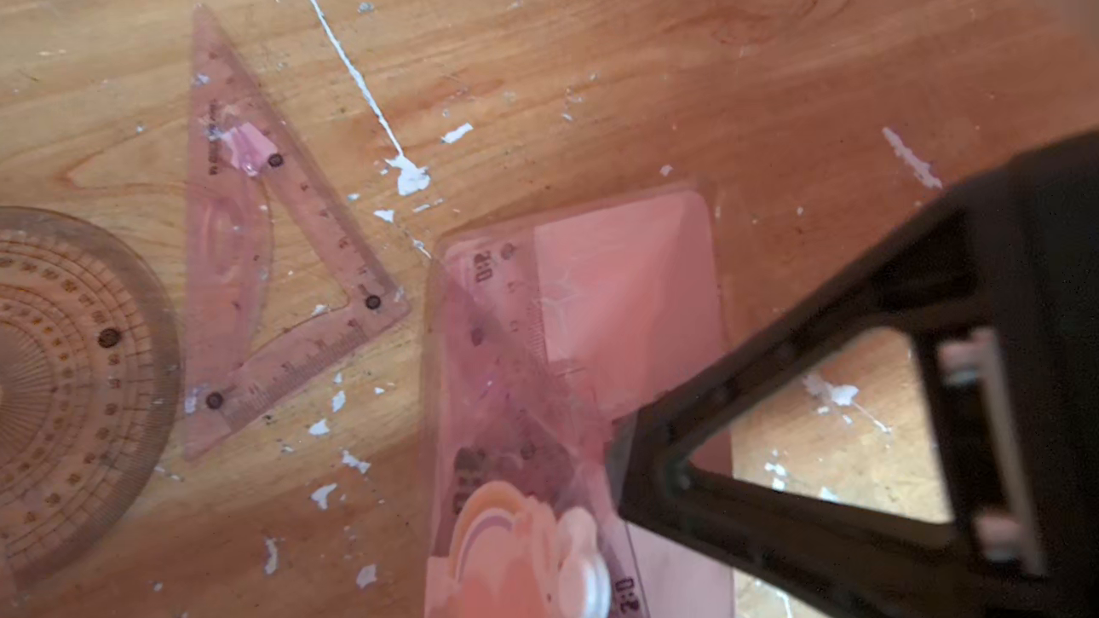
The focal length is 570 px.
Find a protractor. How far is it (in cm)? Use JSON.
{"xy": [39, 315], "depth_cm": 15.3}
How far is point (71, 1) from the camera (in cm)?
17.6
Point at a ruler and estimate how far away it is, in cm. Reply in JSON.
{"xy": [250, 163], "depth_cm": 17.1}
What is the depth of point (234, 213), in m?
0.167
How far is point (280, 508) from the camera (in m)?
0.149
